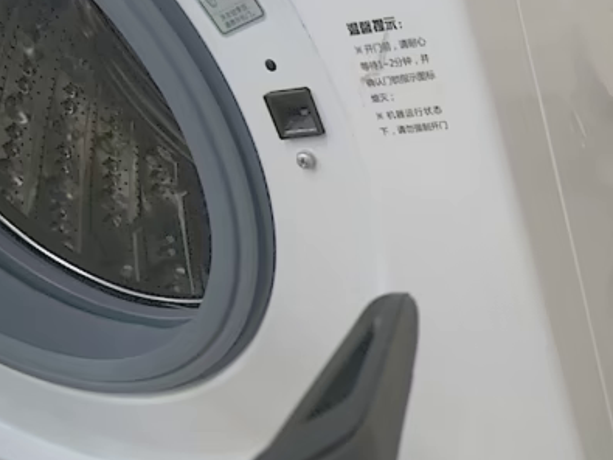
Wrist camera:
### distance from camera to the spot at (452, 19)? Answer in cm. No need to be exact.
25 centimetres.

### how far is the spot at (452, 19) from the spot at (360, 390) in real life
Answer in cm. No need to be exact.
19 centimetres.

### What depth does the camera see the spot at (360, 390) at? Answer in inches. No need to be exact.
3 inches.

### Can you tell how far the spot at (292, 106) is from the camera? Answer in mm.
330 millimetres.

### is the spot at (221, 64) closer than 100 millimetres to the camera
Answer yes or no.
No.

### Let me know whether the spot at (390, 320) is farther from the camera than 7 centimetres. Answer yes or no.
Yes.

